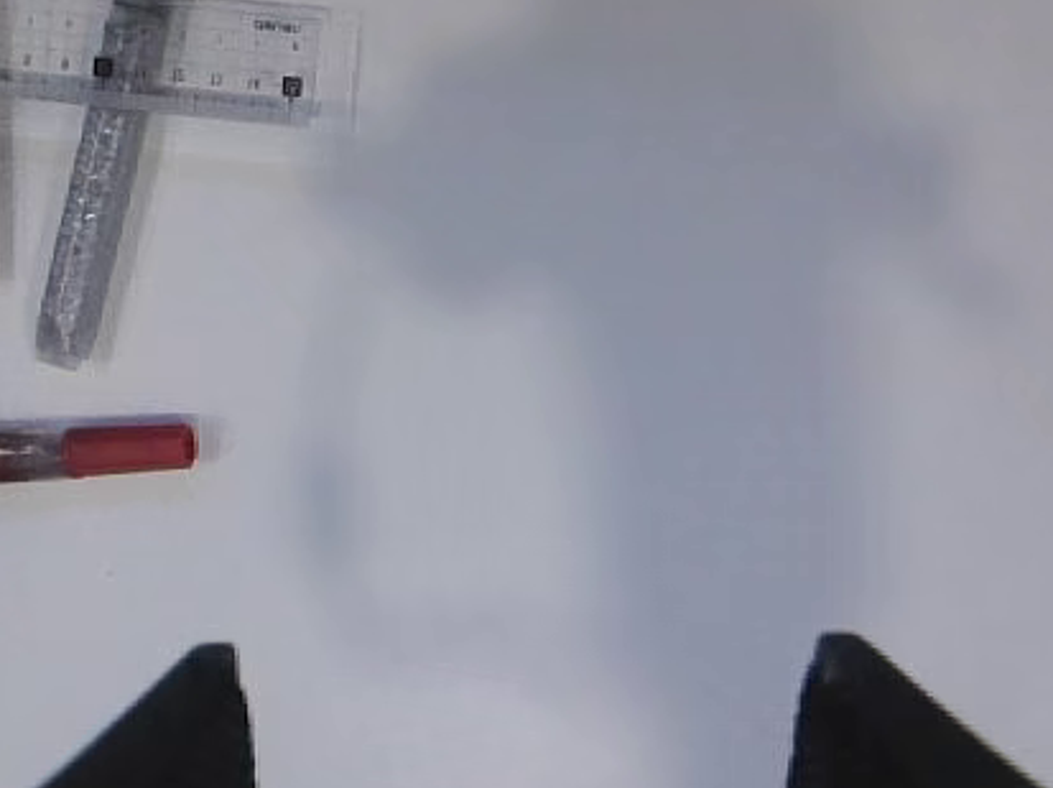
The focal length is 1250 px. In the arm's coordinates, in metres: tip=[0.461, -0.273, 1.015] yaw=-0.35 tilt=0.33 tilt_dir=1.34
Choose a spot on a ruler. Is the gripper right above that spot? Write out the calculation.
Ruler: pixel (256, 62)
Spot straight below the gripper: (537, 421)
Error right in the picture ≈ -0.077 m
Error up in the picture ≈ 0.099 m
Picture right, in the arm's axes = (cos(yaw), sin(yaw)) = (cos(-0.35), sin(-0.35)) = (0.939, -0.343)
Picture up, in the arm's axes = (-sin(yaw), cos(yaw)) = (0.343, 0.939)
Move = error right × picture right + error up × picture up = -0.077 × (0.939, -0.343) + 0.099 × (0.343, 0.939) = (-0.038, 0.119) m
Goal = tip + move = (0.461, -0.273) + (-0.038, 0.119) = (0.423, -0.154) m
Distance to move = √((-0.038)² + 0.119²) = 0.125 m
Lined up (within 0.02 m)? 0.125 ≥ 0.02, so no
